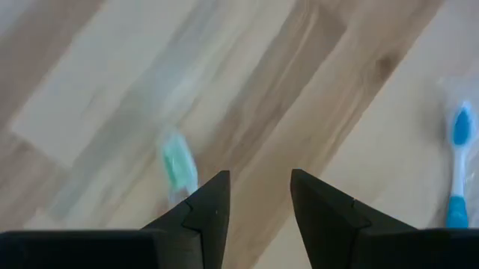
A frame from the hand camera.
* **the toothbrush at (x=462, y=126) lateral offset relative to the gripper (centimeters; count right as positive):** 14
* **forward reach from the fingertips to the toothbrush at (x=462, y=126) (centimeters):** 6
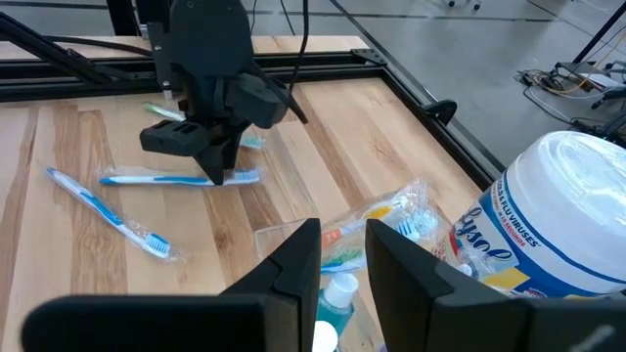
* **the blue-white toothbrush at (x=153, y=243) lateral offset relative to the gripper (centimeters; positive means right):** -17
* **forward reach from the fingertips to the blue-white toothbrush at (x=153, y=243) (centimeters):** 18
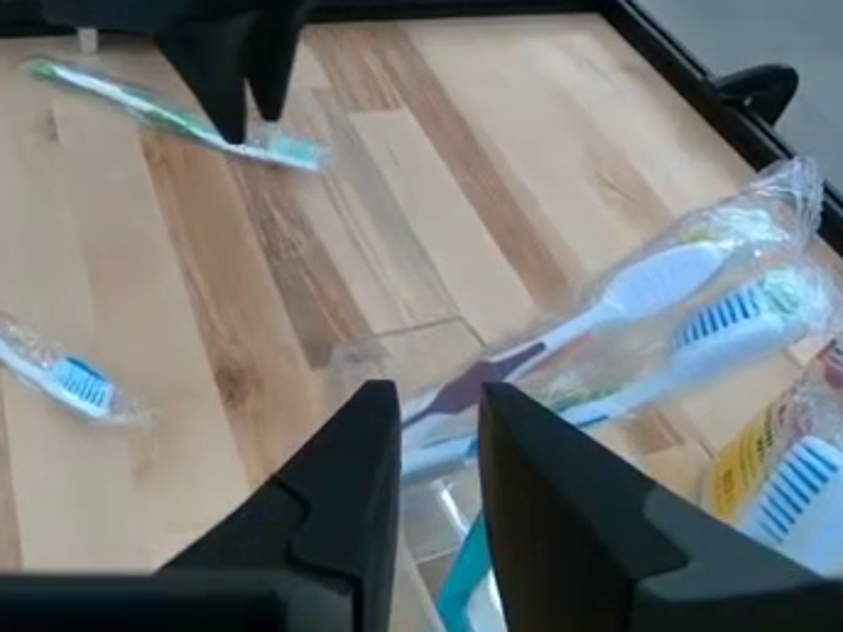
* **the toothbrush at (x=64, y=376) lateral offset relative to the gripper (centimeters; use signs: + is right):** -13
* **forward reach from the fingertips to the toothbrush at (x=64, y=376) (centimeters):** 20
